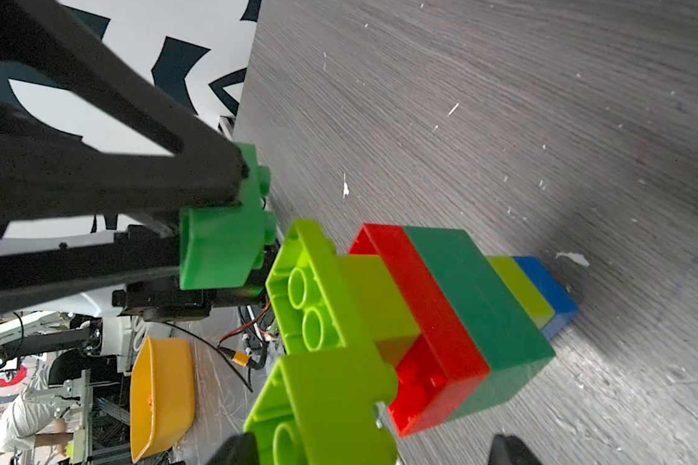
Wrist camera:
(1) Relative to the green toy block located at x=226, y=236, does the green toy brick located at x=523, y=290 belong to the background or the foreground of the shot?
Solution: the background
(2) Taking max over x of the image's centre point and the green toy brick located at x=523, y=290, which would be picked, the centre or the object?
Solution: the object
(3) If both were identical tools, which would look smaller to this wrist camera, the green toy brick located at x=523, y=290 or the green toy block located at x=226, y=236?
Solution: the green toy brick
(4) Suppose someone at the camera is told the green toy brick located at x=523, y=290 is rightward of the green toy block located at x=226, y=236. Were they told the truth?
Solution: yes
